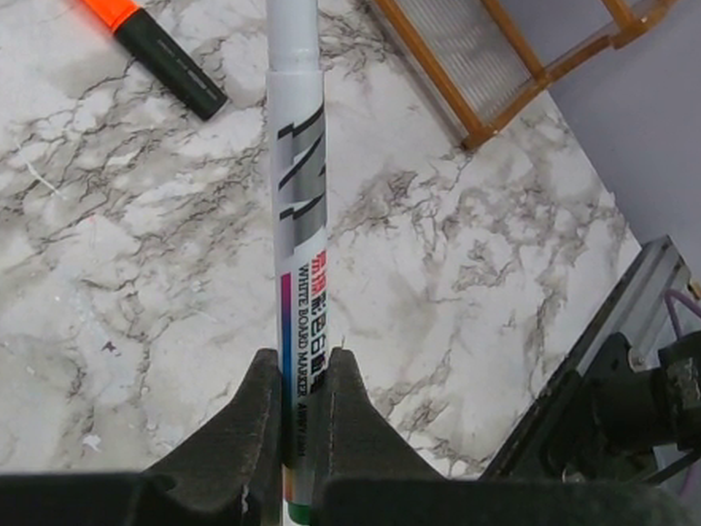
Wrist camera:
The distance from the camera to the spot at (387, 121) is 20.3 in.
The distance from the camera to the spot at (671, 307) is 28.1 in.
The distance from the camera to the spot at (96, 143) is 13.6 in.
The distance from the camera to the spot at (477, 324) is 19.5 in.
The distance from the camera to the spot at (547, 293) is 22.6 in.
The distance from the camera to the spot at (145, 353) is 12.6 in.
